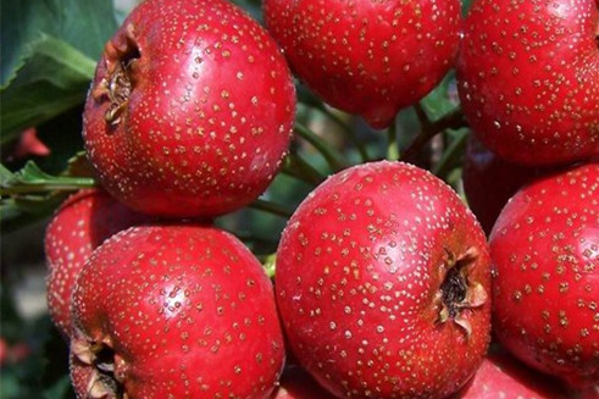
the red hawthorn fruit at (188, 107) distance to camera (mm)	157
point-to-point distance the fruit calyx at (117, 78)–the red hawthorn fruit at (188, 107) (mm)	11
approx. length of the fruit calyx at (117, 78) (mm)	10
